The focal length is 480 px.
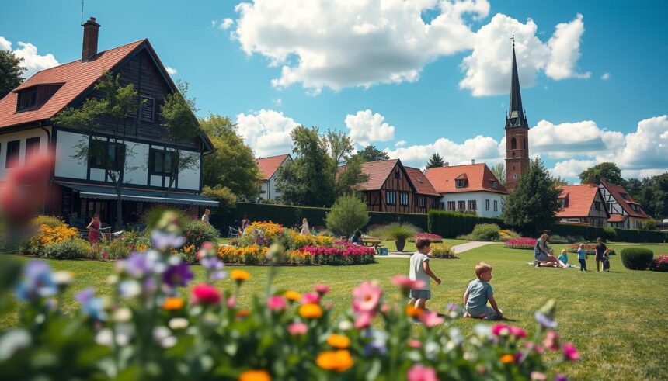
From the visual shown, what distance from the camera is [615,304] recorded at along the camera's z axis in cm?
1000

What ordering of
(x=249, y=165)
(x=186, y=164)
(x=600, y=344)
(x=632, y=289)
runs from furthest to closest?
(x=249, y=165), (x=186, y=164), (x=632, y=289), (x=600, y=344)

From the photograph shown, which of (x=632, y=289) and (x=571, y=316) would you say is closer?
(x=571, y=316)

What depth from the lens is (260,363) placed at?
199 cm

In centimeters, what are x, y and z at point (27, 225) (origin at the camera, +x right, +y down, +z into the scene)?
(-76, 9, 120)

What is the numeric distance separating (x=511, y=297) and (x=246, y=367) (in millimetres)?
9835

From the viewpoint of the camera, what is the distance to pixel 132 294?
1.48m

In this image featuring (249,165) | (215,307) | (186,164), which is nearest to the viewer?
(215,307)

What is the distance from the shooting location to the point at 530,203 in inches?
1842

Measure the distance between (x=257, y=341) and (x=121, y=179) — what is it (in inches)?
998

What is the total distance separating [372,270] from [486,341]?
43.0 feet

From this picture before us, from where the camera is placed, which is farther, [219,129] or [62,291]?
[219,129]

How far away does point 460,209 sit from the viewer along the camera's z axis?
65.9m

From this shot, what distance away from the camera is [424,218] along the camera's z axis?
4628 cm

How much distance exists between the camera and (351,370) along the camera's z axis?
1875mm

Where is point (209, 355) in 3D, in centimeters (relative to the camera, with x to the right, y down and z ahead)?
(-45, 60, 175)

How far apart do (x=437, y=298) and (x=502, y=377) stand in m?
7.93

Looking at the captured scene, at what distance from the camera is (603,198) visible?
7562 cm

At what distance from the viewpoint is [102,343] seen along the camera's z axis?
1663 mm

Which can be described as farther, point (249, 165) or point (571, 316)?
point (249, 165)

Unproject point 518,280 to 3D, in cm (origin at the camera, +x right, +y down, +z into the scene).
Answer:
(543, 265, 1423)

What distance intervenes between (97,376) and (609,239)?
66.3 metres

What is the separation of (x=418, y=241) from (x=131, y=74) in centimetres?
2472
